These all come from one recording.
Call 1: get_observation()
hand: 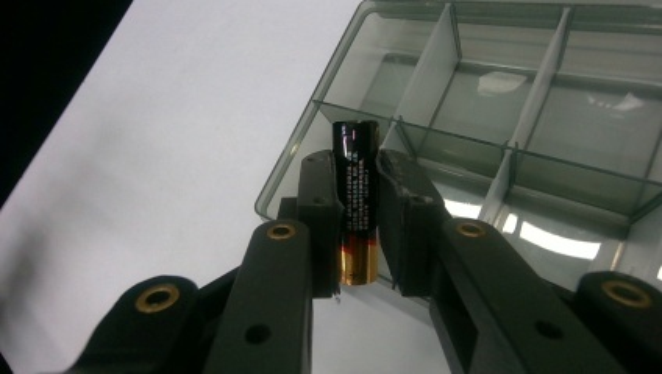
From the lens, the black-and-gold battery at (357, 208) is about 0.099 metres away.
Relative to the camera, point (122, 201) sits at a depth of 0.283 metres.
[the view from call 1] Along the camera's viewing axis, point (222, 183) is 0.240 metres out.
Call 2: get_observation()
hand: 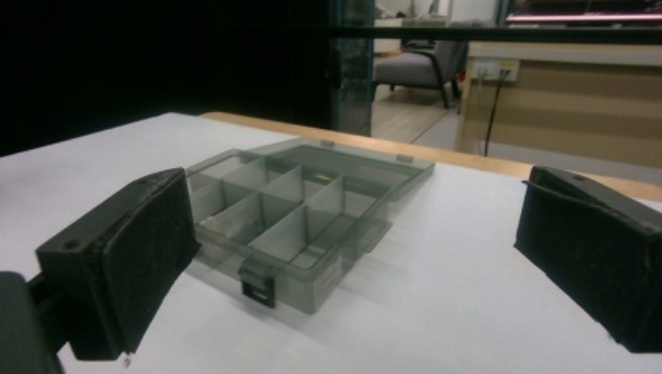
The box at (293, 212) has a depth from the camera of 0.260 metres.
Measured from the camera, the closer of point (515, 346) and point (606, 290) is point (606, 290).
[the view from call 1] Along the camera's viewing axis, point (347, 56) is 0.181 metres out.
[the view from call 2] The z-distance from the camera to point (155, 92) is 0.969 metres.
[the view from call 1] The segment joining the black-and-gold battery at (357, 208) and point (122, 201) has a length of 0.258 metres.
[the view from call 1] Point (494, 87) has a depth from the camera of 0.178 metres.
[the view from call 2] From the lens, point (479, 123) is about 1.496 metres away.
